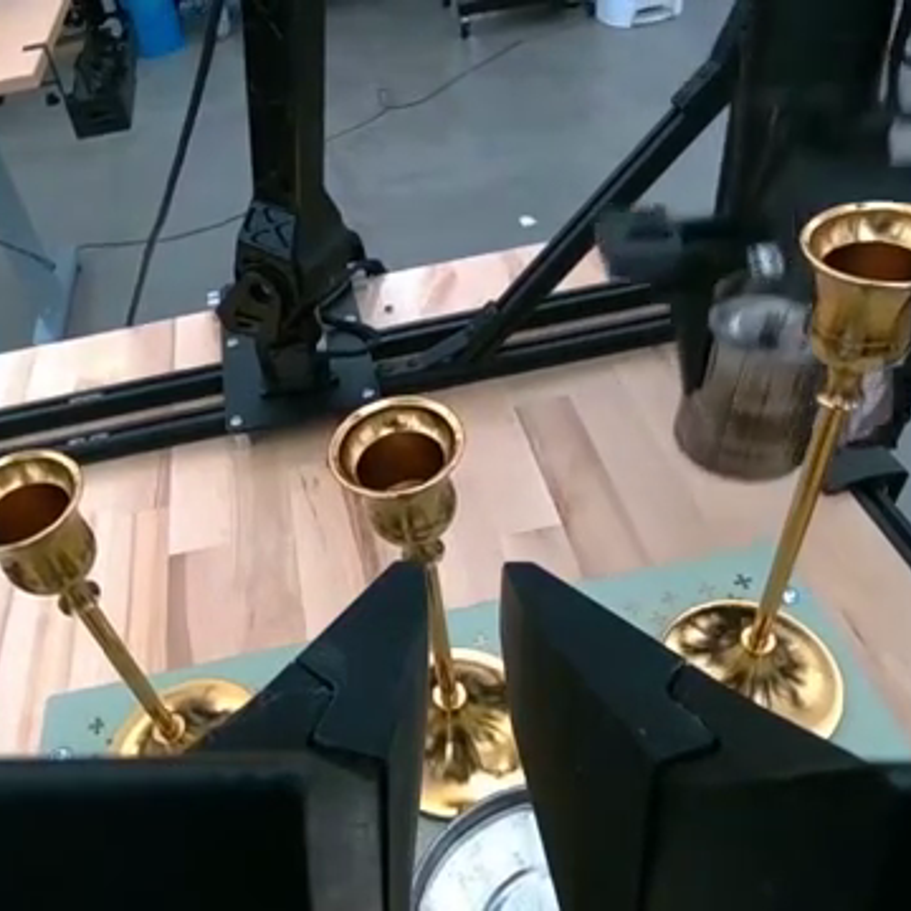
Q1. gripper has to go left to reach the gold stem at pixel (x=838, y=396)?
1. No
2. Yes
A1. 1

Q2. Along the hand's own axes, what displacement gets it to the gold candle stick holder at pixel (x=884, y=249)?
1. left 0.10 m / up 0.04 m / forward 0.09 m
2. left 0.10 m / down 0.04 m / forward 0.09 m
3. right 0.10 m / up 0.04 m / forward 0.09 m
4. right 0.10 m / down 0.04 m / forward 0.09 m
A2. 3

Q3. Give the along-axis distance from the fingertip plane to the gold stem at pixel (x=838, y=396).
1. 0.10 m
2. 0.02 m
3. 0.05 m
4. 0.01 m
A3. 1

